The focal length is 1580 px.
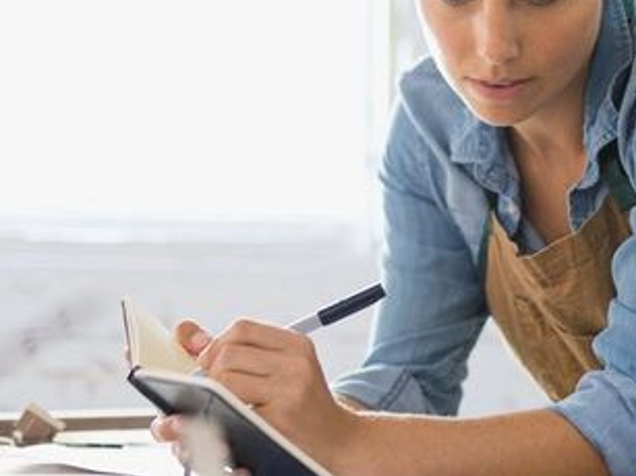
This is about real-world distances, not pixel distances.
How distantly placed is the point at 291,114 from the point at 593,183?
6.32 ft

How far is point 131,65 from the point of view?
9.67 feet

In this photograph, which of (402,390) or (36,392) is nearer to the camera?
(402,390)

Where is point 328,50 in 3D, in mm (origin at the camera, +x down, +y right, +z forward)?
(-356, 20, 3018)

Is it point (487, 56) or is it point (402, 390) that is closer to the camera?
point (487, 56)

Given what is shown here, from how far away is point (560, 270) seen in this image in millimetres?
1146

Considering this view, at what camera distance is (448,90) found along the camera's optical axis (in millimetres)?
1263

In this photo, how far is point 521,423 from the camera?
946mm

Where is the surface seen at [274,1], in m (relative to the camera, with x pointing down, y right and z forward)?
(-0.45, -0.08, 3.02)

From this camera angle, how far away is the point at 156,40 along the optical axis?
2952 mm

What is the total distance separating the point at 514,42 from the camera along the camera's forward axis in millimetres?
1058

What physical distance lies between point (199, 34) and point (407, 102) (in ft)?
5.66

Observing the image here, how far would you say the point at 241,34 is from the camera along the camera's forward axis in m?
3.00

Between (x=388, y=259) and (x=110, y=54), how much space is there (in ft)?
5.52

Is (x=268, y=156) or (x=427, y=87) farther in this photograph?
(x=268, y=156)

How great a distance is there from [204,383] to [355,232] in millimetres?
2178

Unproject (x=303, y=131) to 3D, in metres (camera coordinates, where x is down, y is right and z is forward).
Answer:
(-0.20, -0.03, 3.02)

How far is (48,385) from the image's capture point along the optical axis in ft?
9.01

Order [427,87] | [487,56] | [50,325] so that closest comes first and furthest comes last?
[487,56], [427,87], [50,325]

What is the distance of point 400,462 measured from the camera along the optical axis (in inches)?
36.2

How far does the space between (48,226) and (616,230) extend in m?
1.87

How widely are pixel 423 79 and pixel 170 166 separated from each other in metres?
1.71

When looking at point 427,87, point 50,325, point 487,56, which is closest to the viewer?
point 487,56
